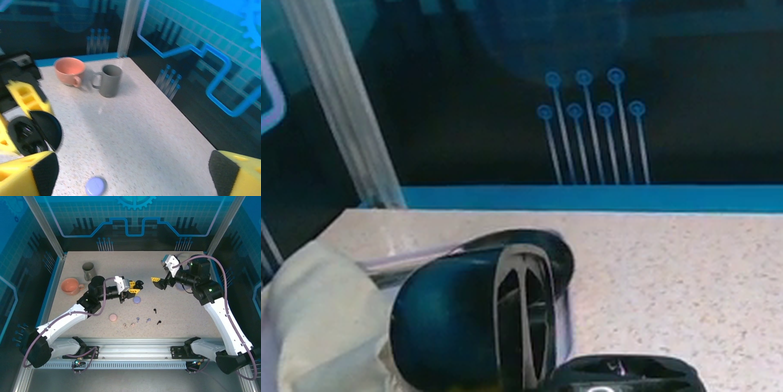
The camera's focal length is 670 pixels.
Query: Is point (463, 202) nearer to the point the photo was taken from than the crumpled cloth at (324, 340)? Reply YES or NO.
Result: NO
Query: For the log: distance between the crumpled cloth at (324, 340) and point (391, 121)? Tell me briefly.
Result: distance from the crumpled cloth at (324, 340) to point (391, 121) is roughly 13.8in
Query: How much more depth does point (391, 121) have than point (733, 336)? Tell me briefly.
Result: Subtracting the depth of point (733, 336) from that of point (391, 121) gives 13.8in.
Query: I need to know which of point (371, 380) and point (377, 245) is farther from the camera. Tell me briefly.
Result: Between point (371, 380) and point (377, 245), the one lying at greater depth is point (377, 245).
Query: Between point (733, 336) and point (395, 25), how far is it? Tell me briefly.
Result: Straight-line distance, point (395, 25) to point (733, 336): 20.2in.
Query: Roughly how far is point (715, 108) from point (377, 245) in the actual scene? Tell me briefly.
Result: A string stretched from point (715, 108) to point (377, 245) would measure 15.9in.
